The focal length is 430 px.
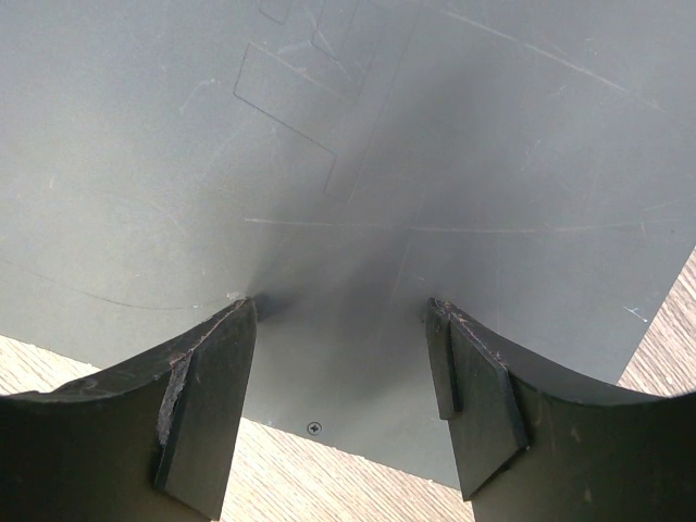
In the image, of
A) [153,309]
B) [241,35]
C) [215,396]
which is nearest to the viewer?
[215,396]

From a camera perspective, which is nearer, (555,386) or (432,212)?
(555,386)

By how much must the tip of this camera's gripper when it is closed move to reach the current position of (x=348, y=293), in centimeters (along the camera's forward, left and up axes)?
(0.3, -0.2, 0.6)

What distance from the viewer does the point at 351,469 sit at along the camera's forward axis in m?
0.218

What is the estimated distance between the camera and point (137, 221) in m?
0.146

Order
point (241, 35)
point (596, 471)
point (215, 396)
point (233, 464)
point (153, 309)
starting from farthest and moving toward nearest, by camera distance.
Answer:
point (233, 464), point (153, 309), point (241, 35), point (215, 396), point (596, 471)

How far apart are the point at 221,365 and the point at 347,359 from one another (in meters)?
0.058

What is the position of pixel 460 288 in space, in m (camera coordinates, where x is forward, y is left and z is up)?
(0.152, -0.039, -0.010)

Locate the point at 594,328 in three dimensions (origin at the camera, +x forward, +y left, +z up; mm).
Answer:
(155, -89, -25)

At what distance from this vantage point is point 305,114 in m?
0.139

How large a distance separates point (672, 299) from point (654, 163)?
0.288ft

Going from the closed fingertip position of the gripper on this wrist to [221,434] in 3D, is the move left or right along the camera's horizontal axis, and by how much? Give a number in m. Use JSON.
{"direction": "left", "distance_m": 0.031}

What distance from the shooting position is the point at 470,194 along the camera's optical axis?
0.475 feet

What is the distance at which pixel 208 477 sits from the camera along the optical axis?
0.102 m

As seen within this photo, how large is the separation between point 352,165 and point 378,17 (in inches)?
1.82

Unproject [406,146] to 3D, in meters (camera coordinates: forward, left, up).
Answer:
(0.141, -0.019, 0.038)

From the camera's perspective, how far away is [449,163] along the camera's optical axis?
142 mm

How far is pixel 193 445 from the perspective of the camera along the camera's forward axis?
0.301 feet

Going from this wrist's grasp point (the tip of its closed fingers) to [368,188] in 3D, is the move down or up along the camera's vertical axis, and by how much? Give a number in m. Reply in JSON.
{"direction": "up", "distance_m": 0.042}

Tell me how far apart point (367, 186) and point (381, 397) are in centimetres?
7.9

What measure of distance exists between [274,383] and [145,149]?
0.094 meters

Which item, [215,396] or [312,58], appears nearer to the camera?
[215,396]

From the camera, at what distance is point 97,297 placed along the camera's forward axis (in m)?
0.152

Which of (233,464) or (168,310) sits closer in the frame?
(168,310)

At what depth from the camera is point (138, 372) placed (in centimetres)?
8.3

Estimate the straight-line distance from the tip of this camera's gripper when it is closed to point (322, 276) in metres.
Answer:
0.014

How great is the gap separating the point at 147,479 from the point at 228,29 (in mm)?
126
